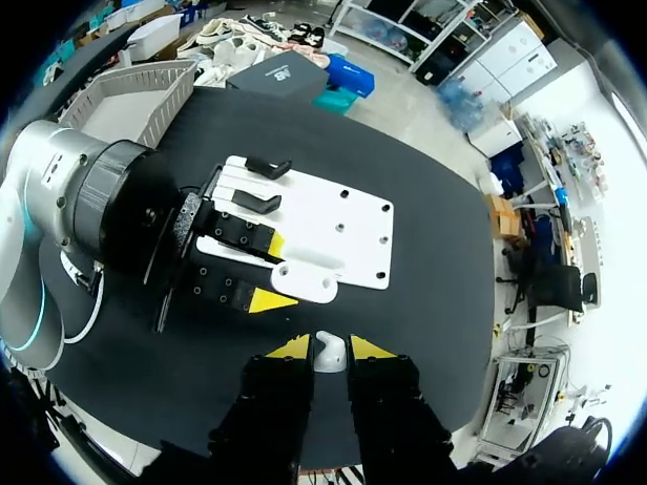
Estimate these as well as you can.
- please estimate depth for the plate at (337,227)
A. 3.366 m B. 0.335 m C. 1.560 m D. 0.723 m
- B
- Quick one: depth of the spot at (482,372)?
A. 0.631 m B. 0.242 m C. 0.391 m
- C
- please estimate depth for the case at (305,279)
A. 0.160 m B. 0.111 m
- A
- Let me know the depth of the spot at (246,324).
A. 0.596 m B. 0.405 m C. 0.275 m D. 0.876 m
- C
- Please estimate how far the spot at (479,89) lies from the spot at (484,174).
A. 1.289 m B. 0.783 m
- A
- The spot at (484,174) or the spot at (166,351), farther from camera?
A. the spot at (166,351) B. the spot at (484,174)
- B
